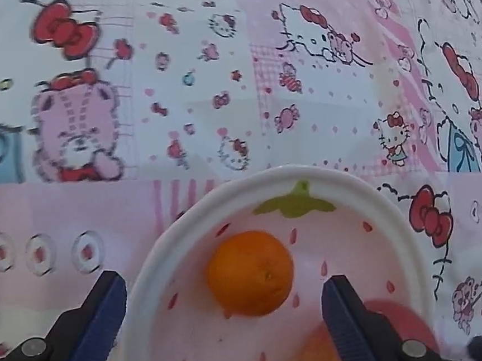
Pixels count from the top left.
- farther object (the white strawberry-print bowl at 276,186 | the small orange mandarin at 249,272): white strawberry-print bowl
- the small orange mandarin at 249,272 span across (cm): 4.3
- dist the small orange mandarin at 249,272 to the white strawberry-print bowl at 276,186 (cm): 5.0
